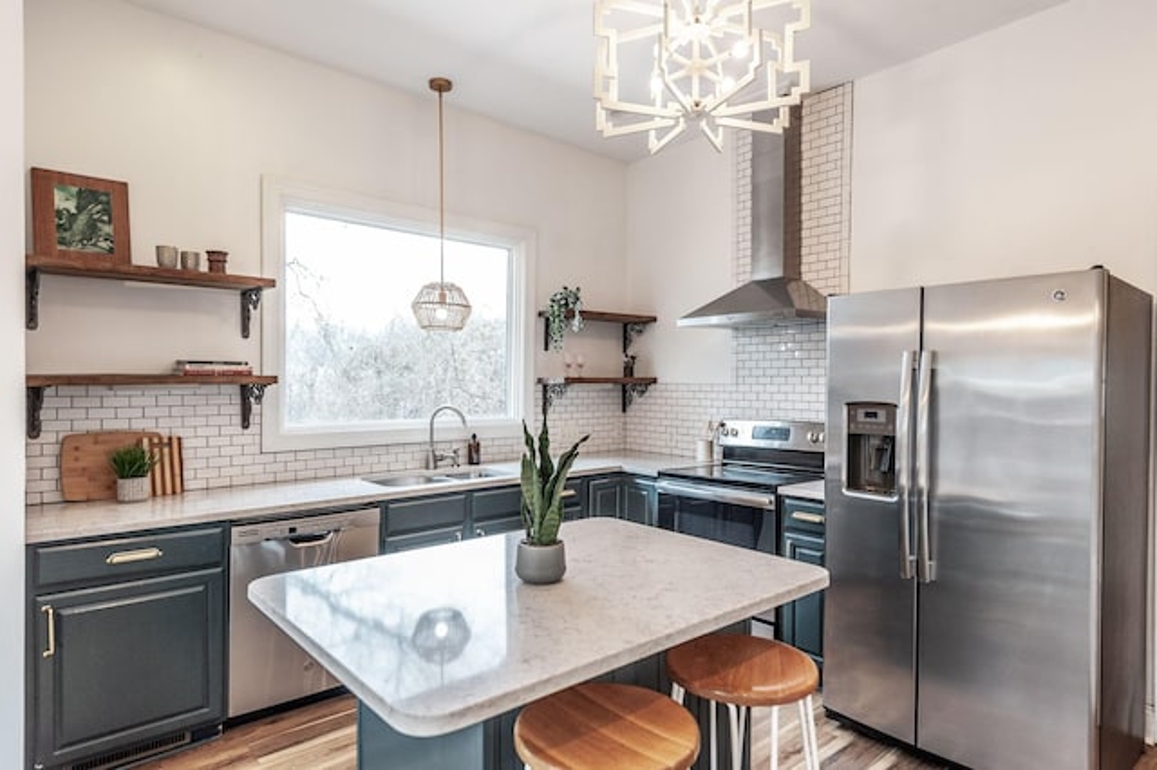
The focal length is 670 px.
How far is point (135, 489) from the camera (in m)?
2.836
